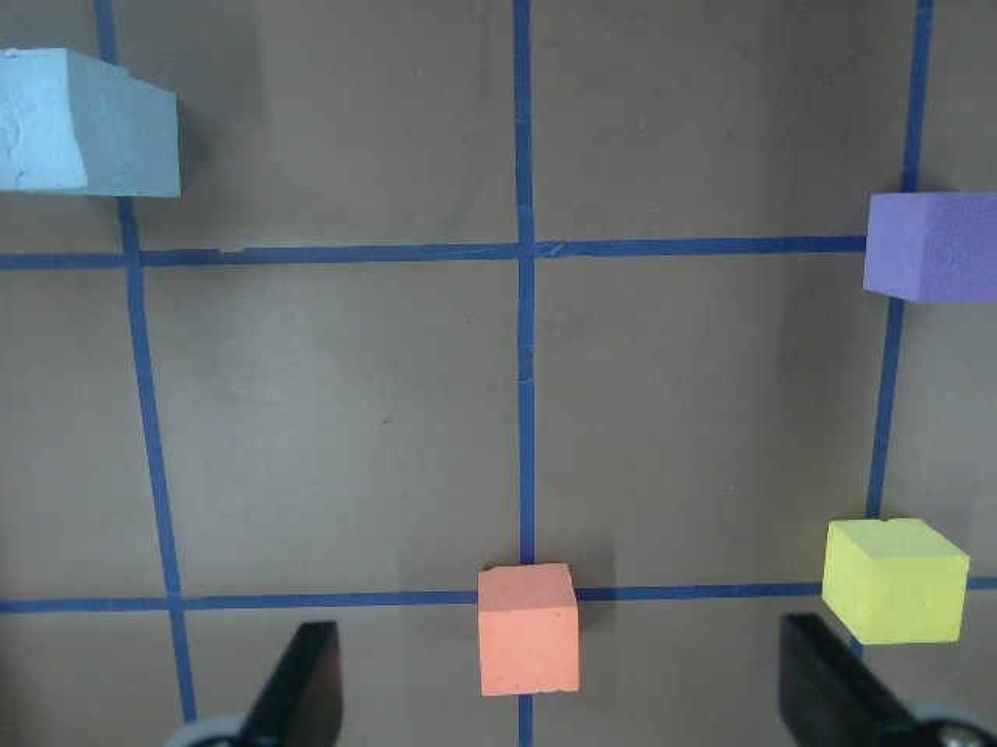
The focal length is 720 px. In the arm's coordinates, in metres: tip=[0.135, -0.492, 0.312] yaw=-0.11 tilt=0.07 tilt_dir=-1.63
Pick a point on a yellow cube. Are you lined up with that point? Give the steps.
Yellow cube: pixel (894, 575)
Where the gripper would land: (520, 383)
Gap right in the image ≈ 0.226 m
Gap up in the image ≈ -0.113 m
Image right, in the arm's axes = (cos(yaw), sin(yaw)) = (cos(-0.11), sin(-0.11)) = (0.994, -0.110)
Image up, in the arm's axes = (-sin(yaw), cos(yaw)) = (0.110, 0.994)
Move = gap right * image right + gap up * image up = 0.226 * (0.994, -0.110) + (-0.113) * (0.110, 0.994) = (0.212, -0.137) m
Goal = tip + move = (0.135, -0.492) + (0.212, -0.137) = (0.347, -0.629) m
Length of the move = sqrt(0.212^2 + (-0.137)^2) = 0.252 m
Lined up (within 0.02 m)? 0.252 >= 0.02, so no
